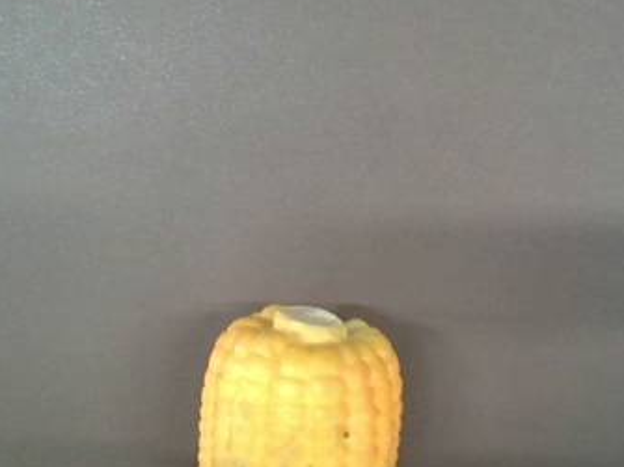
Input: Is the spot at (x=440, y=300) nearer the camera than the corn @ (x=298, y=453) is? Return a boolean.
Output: false
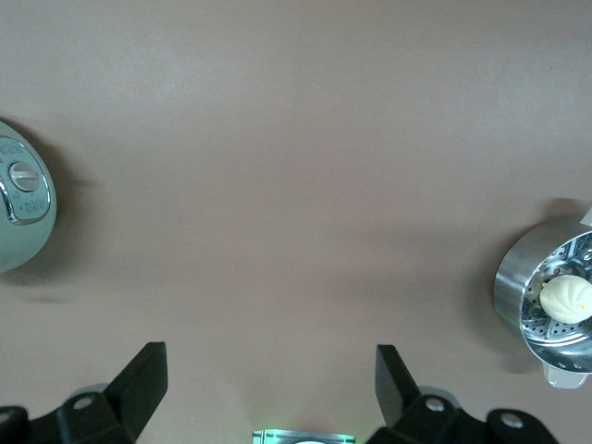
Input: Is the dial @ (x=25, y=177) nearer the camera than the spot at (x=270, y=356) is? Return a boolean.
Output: true
